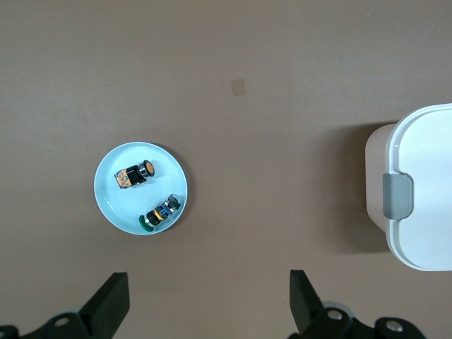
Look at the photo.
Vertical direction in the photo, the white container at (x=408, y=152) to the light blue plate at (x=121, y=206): down.
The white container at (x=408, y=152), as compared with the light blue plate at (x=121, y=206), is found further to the right in the image.
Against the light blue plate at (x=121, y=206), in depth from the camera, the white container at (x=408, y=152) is closer.
